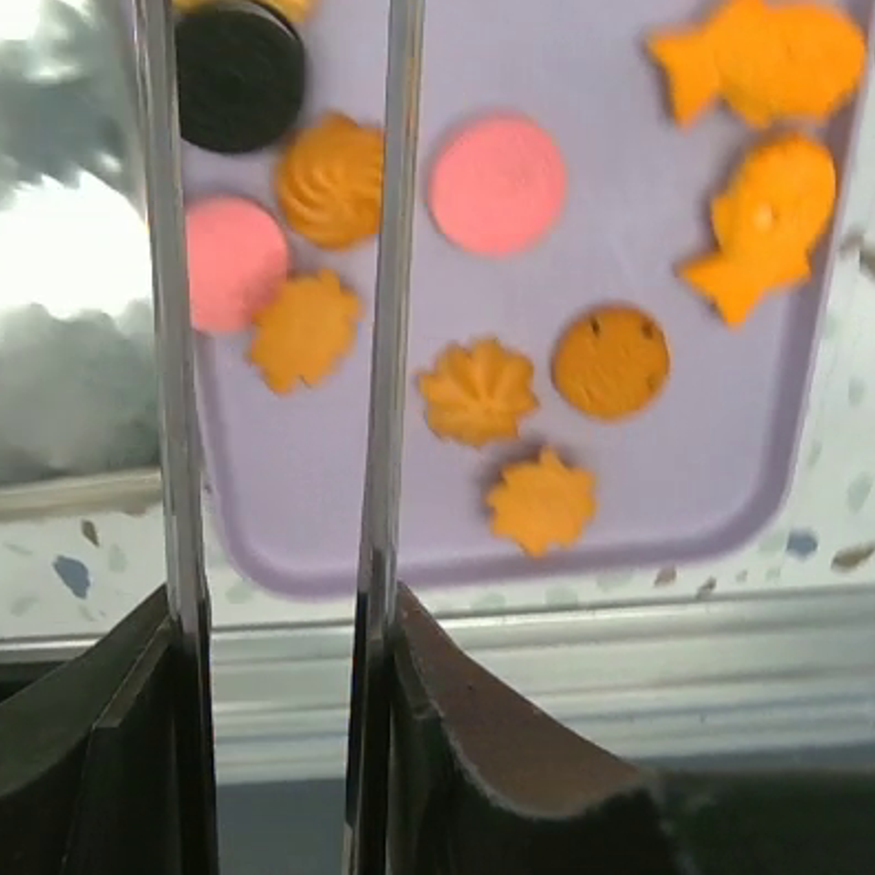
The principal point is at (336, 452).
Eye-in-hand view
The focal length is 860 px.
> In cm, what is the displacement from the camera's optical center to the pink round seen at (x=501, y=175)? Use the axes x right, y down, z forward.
(5.3, -8.8, 27.2)
